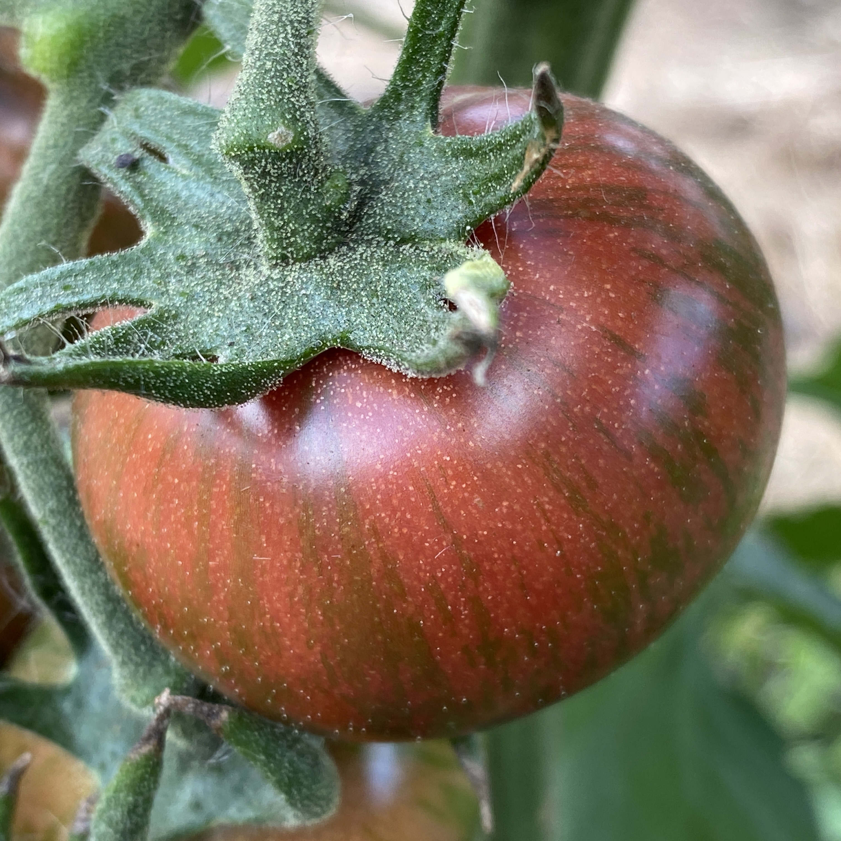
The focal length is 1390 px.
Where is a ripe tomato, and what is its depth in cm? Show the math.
Location: (462, 477)
Opposite edges: (174, 648), (769, 285)
Apparent size = √((769 - 174)² + (648 - 285)²) = 697 px
Actual size ≈ 4.8 cm
Distance = focal length × actual size / apparent size = 1390 × 4.8 / 697 = 9.6 cm
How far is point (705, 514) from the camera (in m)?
0.098
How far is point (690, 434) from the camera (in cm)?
9.6
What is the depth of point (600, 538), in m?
0.094
